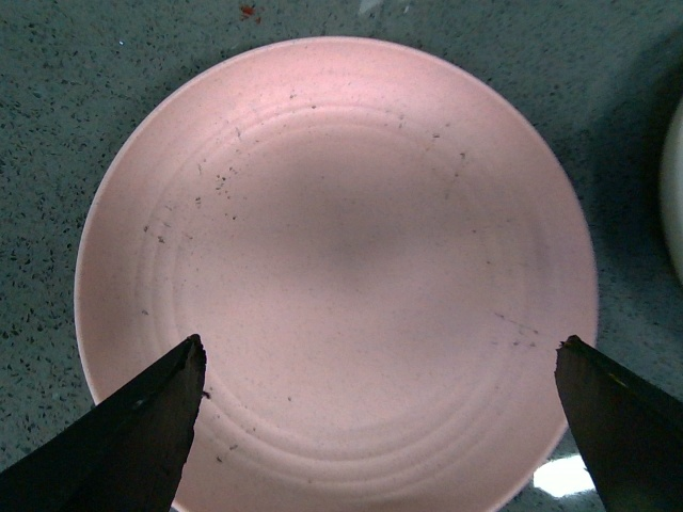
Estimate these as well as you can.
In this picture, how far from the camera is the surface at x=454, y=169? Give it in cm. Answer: It's about 22 cm away.
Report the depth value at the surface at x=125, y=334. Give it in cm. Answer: Depth: 18 cm.
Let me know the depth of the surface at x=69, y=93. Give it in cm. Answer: I'd say 21 cm.
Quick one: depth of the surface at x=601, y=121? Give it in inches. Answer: Roughly 9 in.
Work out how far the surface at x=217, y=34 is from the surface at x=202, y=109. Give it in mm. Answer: Straight line: 56 mm.
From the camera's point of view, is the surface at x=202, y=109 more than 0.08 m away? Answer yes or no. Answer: Yes
